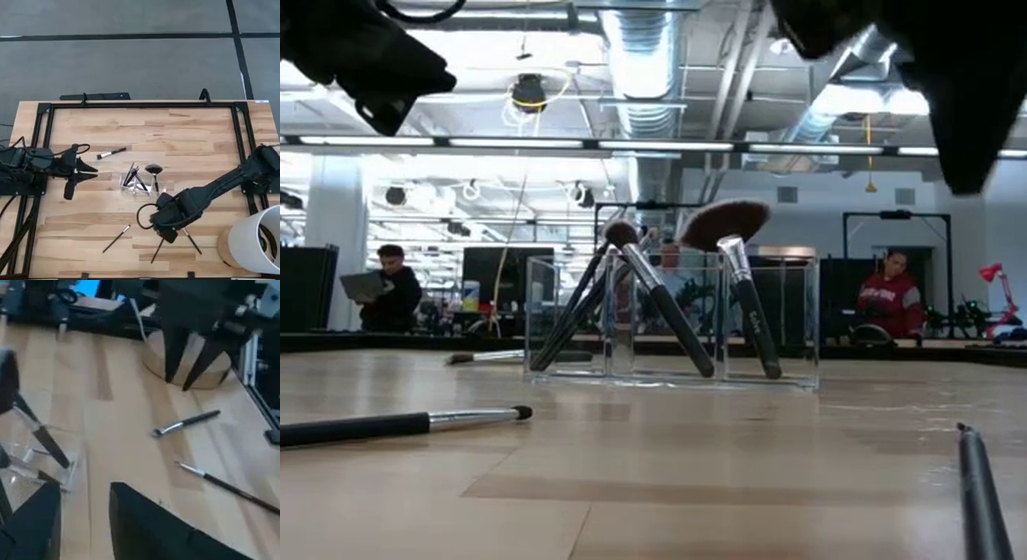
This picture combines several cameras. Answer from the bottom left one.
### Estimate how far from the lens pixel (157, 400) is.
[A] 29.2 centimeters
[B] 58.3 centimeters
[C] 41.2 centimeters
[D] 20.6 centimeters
[B]

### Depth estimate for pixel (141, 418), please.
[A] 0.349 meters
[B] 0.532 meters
[B]

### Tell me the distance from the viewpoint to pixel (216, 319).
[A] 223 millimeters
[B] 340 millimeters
[B]

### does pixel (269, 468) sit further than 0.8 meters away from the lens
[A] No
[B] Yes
[A]

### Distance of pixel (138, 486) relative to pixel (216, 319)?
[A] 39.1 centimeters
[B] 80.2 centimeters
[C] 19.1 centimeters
[C]

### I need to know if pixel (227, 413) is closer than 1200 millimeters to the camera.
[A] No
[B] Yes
[B]

